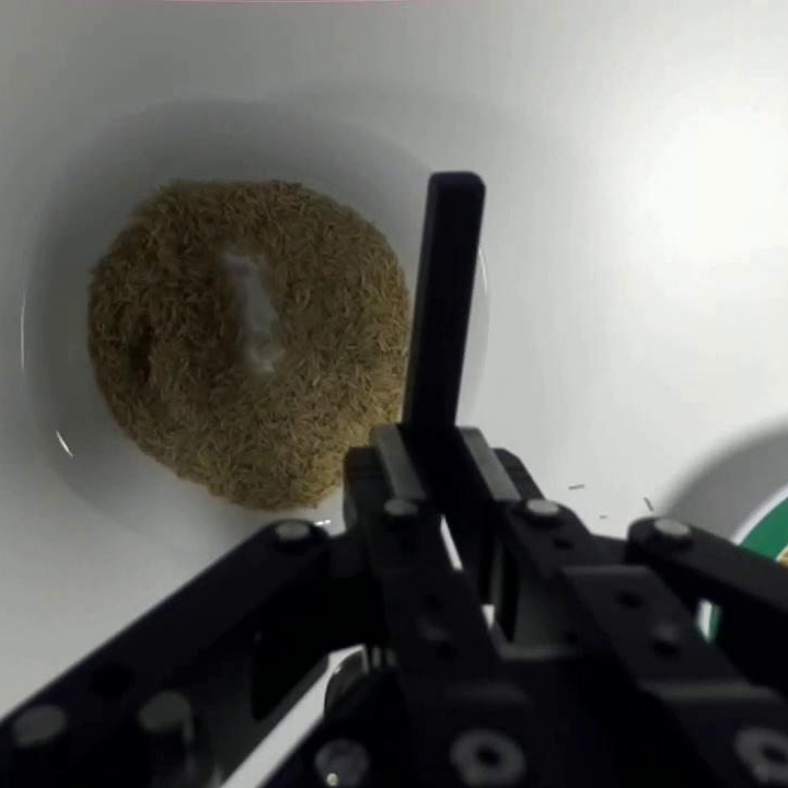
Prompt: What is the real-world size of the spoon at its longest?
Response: 5.5 centimetres

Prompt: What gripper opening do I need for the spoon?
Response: 1.1 centimetres

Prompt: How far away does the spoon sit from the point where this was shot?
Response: 16.0 centimetres

